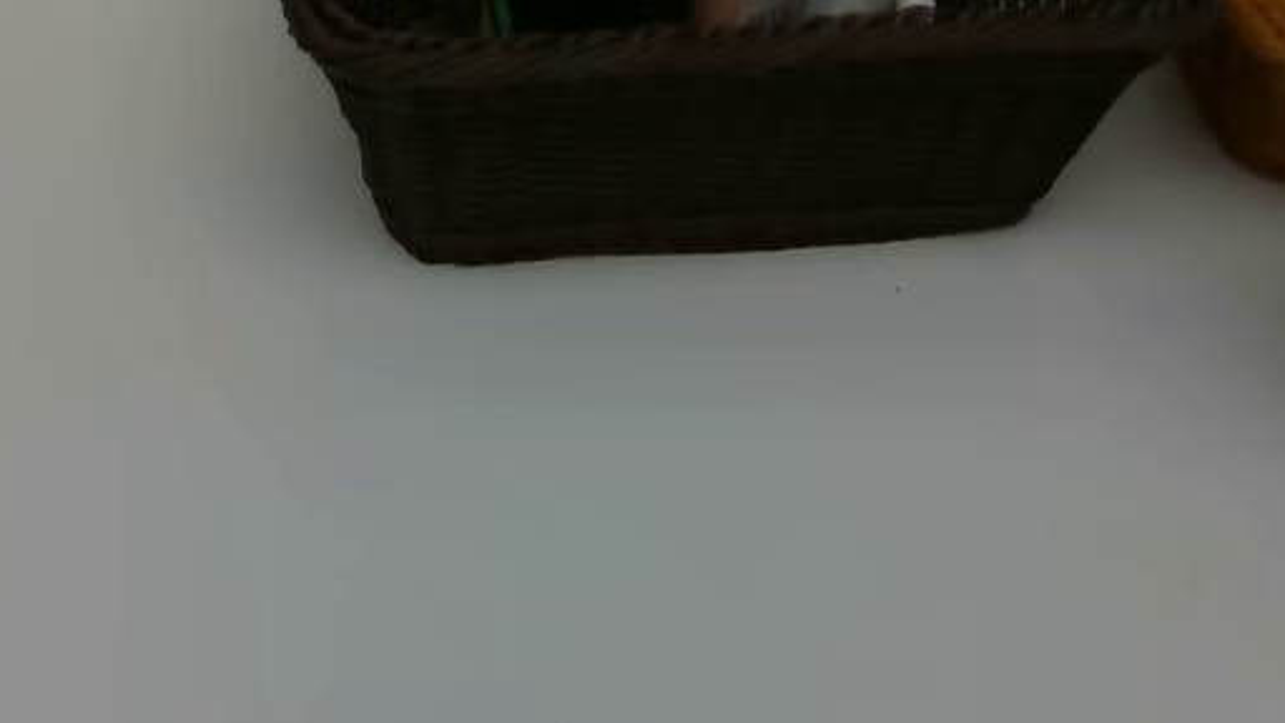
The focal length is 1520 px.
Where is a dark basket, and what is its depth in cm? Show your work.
Position in the image: (721, 146)
Endpoints: (342, 111), (1105, 111)
Size in the image = 1105 - 342 = 763 px
True size ~ 24.7 cm
Distance = focal length * true size / size in the image = 1520 * 24.7 / 763 = 49.2 cm
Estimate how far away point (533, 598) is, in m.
0.452
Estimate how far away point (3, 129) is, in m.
0.556
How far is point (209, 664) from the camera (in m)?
0.433
